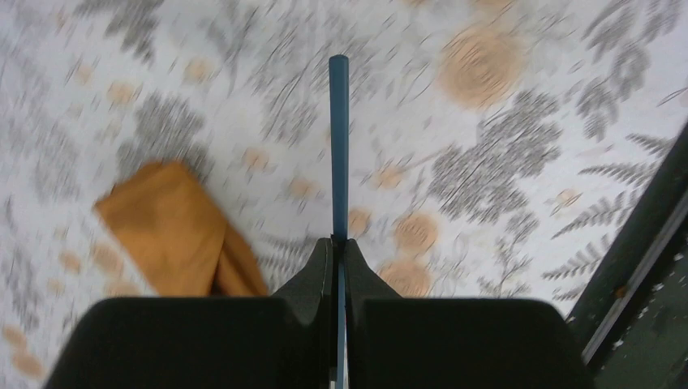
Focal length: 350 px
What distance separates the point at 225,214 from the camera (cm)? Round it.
Approx. 25 cm.
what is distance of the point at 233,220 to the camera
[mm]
Approx. 248 mm.
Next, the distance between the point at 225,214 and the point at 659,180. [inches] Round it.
Approx. 10 in.
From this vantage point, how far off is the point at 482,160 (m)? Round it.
Approx. 0.20 m.
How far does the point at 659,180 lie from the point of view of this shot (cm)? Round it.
Approx. 19 cm.
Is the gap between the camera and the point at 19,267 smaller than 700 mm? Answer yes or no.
Yes.
